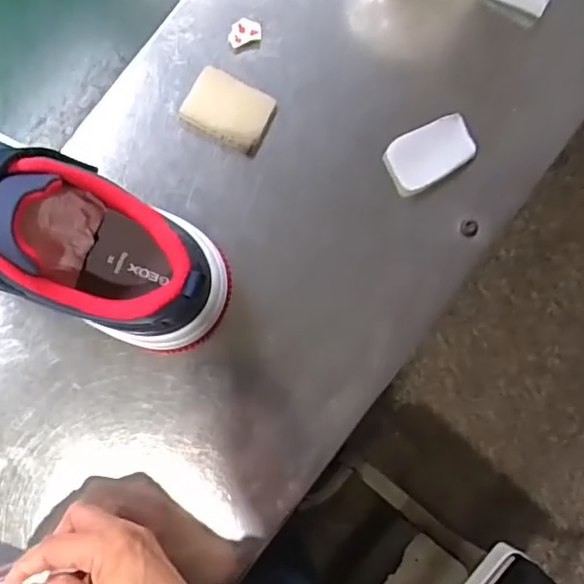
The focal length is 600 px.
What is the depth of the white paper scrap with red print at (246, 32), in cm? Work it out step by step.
Edge pixels: (228, 34), (262, 34)
True size ≈ 2.3 cm
Size in pixels = 262 − 228 = 34 px
Distance from the camera = focal length × true size / size in pixels = 600 × 2.3 / 34 = 40.6 cm
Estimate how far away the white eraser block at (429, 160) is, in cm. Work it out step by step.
Edge pixels: (388, 174), (470, 134)
True size ≈ 6.1 cm
Size in pixels = √((470 − 388)² + (174 − 134)²) = 91 px
Distance from the camera = focal length × true size / size in pixels = 600 × 6.1 / 91 = 40.2 cm
